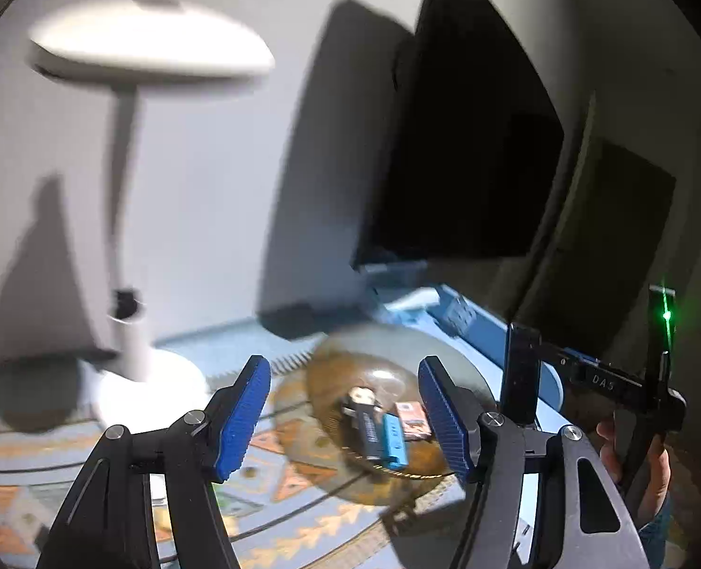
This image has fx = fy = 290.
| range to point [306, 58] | 11 inches |
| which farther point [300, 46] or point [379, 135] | point [379, 135] |
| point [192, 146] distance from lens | 11 inches |
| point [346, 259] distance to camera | 21 inches |
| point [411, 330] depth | 19 inches |
